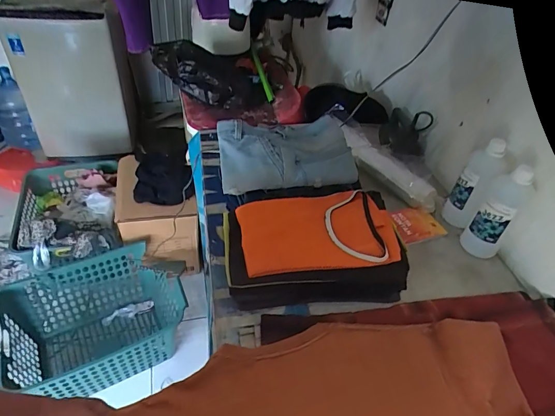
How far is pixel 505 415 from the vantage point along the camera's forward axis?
59.8 centimetres

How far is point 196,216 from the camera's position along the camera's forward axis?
1.481 meters

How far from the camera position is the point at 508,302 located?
78.3 cm

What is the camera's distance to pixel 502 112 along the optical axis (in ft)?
2.967

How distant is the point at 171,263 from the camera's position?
1608 millimetres

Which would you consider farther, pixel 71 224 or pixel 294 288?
pixel 71 224

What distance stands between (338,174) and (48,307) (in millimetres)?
1212

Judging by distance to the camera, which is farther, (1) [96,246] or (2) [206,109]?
(1) [96,246]

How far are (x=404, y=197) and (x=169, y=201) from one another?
0.924 meters

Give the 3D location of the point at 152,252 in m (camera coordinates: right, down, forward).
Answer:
(-0.504, 0.181, 1.547)

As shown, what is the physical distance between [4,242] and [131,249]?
0.677 metres

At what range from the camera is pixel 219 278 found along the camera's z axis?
0.780m

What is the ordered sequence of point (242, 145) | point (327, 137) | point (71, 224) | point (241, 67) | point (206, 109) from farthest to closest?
point (71, 224) > point (241, 67) > point (206, 109) > point (327, 137) > point (242, 145)

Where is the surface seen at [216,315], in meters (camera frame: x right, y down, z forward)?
(-0.114, 0.202, 0.718)

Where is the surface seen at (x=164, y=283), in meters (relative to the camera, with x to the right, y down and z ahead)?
(-0.445, 0.298, 1.518)

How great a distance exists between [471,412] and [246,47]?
147.6cm

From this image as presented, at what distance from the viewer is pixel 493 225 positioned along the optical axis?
2.667 ft

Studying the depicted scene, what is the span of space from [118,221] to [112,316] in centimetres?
39.4

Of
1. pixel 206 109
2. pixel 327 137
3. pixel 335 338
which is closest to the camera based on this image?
pixel 335 338

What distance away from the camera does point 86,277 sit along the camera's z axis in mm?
1453

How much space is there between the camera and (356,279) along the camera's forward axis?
72.7 centimetres

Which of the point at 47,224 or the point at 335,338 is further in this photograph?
the point at 47,224

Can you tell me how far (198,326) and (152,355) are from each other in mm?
269
